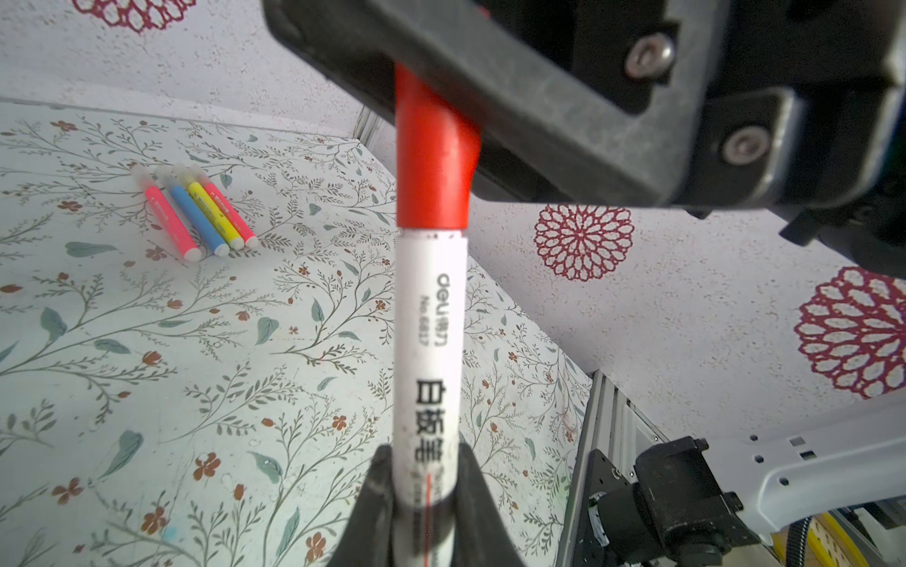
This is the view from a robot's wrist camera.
the red pen cap physical width ... 0.017 meters
depth of the white pen ... 0.064 meters
